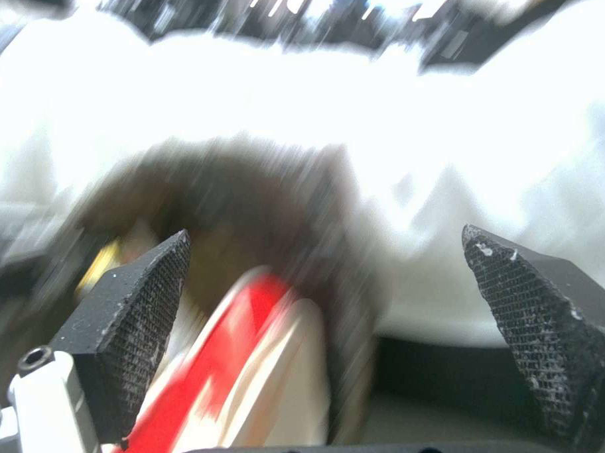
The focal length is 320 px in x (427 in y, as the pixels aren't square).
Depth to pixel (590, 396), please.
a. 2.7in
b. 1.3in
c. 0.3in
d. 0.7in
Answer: a
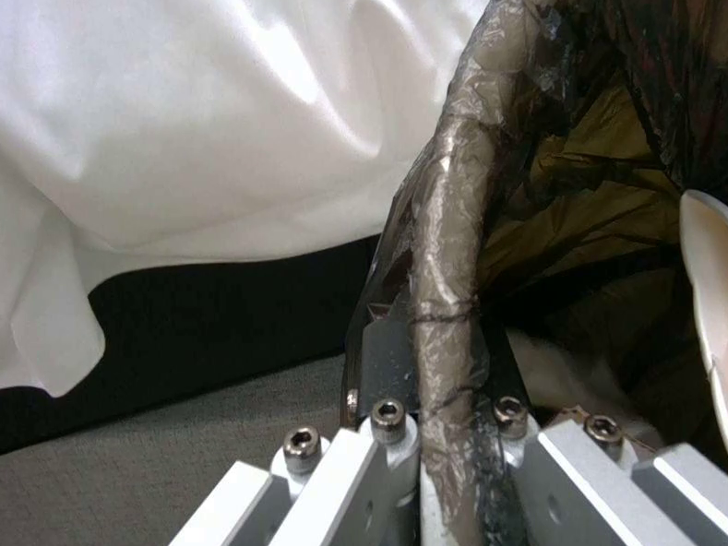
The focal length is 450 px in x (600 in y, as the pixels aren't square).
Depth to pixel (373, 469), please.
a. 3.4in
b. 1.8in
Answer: a
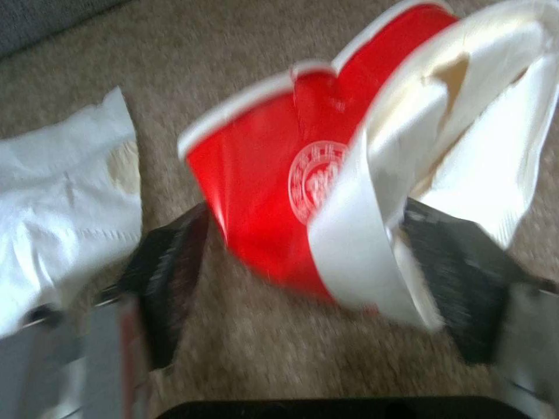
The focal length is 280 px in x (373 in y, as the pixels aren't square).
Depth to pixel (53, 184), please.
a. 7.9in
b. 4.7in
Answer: b
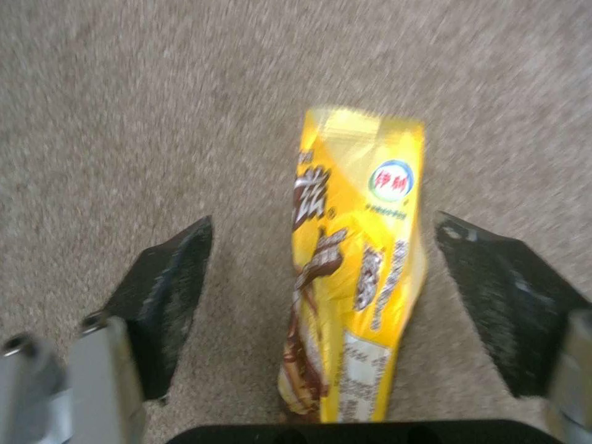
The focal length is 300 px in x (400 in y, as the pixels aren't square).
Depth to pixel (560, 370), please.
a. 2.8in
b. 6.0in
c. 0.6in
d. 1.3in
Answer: a
